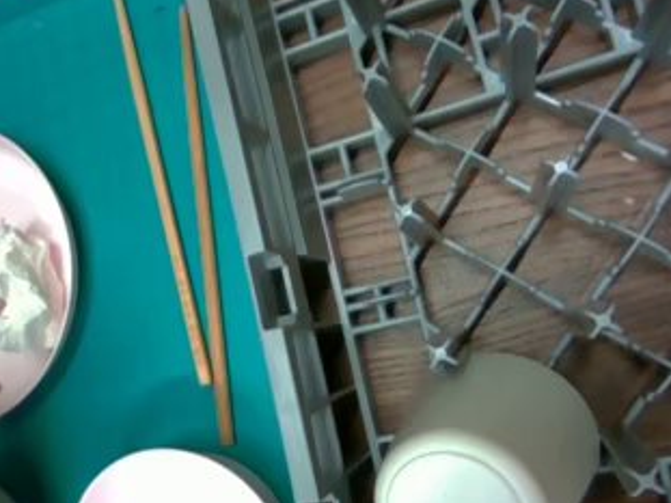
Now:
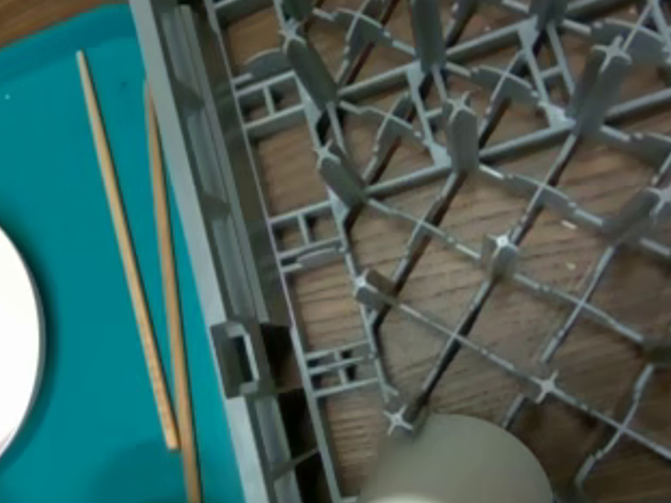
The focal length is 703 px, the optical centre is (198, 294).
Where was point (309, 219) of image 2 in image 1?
[350, 150]
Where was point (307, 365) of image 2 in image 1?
[345, 302]
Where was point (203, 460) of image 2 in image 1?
[237, 397]
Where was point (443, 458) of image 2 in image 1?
[486, 395]
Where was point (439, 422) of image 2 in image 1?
[481, 360]
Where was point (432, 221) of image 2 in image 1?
[482, 151]
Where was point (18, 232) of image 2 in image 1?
[50, 165]
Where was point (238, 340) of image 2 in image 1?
[276, 271]
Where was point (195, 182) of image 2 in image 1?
[234, 108]
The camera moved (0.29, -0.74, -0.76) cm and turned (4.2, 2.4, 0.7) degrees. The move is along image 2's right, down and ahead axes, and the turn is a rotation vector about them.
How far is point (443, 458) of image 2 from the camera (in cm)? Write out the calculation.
Match in image 1: (486, 395)
Lens distortion: small
Without the rotation = (486, 395) rotated by (-4.2, -2.4, -0.7) degrees = (457, 443)
Shift in y = 443 − 458 = -15 px
Pixels from centre = 443 − 294 = 149 px
Depth = (focal length × move down − pixels from centre × move ahead) / shift = (703 × (-0.74) − 149 × (-0.76)) / (-15) = (-520.22 − (-113.24)) / (-15) = -406.98 / (-15) = 27.1 cm
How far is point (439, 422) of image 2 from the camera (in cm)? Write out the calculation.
Match in image 1: (481, 360)
Lens distortion: small
Without the rotation = (481, 360) rotated by (-4.2, -2.4, -0.7) degrees = (451, 408)
Shift in y = 408 − 422 = -14 px
Pixels from centre = 408 − 294 = 114 px
Depth = (focal length × move down − pixels from centre × move ahead) / shift = (703 × (-0.74) − 114 × (-0.76)) / (-14) = (-520.22 − (-86.64)) / (-14) = -433.58 / (-14) = 31.0 cm
